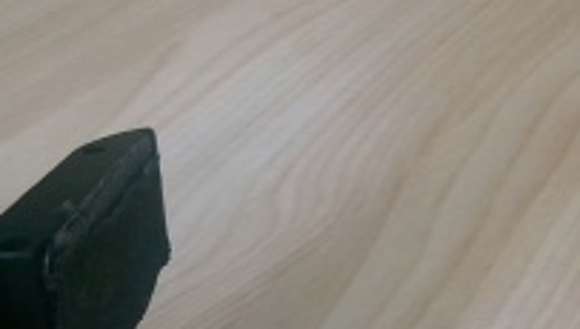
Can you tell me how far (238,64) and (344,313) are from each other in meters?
0.105

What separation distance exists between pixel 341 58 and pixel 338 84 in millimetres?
13

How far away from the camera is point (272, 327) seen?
0.198 m

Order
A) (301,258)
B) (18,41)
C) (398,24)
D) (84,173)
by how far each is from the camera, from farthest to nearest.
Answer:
(398,24) → (18,41) → (301,258) → (84,173)

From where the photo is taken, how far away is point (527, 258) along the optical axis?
0.717 feet

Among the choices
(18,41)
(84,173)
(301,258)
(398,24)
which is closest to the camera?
(84,173)

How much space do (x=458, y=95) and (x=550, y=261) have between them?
0.076m

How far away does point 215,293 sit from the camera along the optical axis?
0.202 metres

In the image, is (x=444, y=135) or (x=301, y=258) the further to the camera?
(x=444, y=135)

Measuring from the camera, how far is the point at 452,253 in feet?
0.711

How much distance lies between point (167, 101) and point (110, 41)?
0.114 ft

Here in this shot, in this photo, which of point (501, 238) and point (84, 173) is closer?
point (84, 173)

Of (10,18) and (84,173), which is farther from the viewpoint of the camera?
(10,18)

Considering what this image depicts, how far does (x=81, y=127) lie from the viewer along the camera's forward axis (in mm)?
225

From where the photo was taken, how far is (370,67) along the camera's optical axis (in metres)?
0.252

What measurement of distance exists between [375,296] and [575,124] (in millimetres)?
118

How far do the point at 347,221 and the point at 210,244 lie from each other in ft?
0.157

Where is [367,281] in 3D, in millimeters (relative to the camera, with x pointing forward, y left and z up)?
(208, -27, -40)

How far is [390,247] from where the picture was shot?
21.5 cm

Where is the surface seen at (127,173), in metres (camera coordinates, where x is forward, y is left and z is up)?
(0.092, 0.023, -0.001)

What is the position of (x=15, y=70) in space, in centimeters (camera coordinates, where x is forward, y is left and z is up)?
(23.3, 9.8, 3.4)

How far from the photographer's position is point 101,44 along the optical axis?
0.243 metres

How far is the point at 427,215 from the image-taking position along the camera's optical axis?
222 mm
